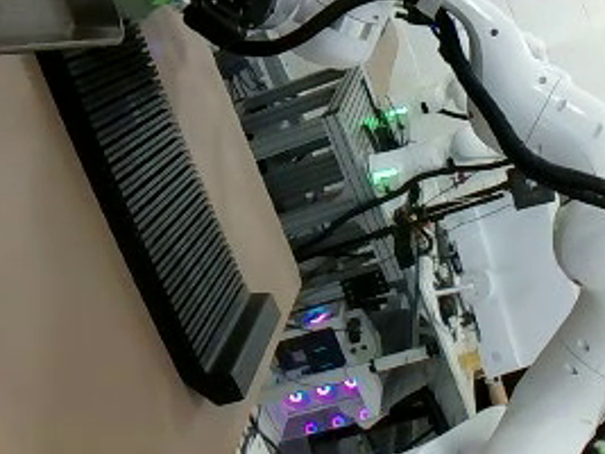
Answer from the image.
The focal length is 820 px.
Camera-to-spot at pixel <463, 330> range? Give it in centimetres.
274.3 cm
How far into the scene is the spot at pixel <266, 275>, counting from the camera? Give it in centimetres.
100.2 cm
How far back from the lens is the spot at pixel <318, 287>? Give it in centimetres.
280.3 cm
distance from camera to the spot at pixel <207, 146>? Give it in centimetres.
93.5 cm
